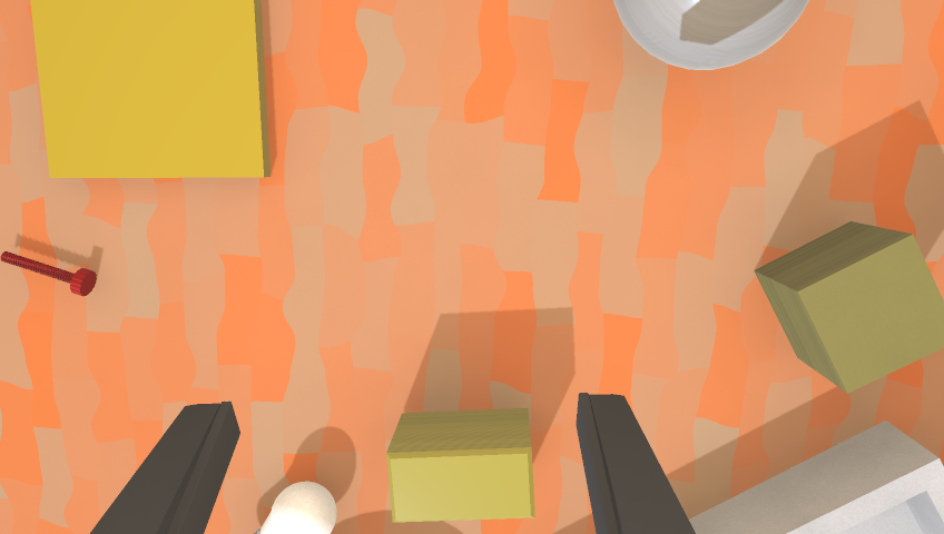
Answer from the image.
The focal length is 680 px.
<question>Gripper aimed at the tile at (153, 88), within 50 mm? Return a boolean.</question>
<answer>false</answer>
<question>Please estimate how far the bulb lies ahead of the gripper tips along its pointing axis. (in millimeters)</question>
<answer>~59 mm</answer>
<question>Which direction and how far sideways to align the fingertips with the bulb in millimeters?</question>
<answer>46 mm to the left</answer>
